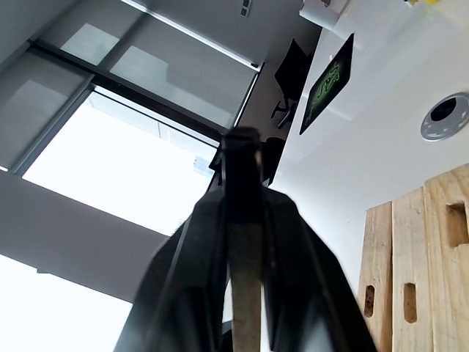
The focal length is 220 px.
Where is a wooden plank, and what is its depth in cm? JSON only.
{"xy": [375, 289], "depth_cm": 22.0}
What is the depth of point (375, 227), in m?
0.252
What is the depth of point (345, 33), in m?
0.769
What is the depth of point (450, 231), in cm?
17.4
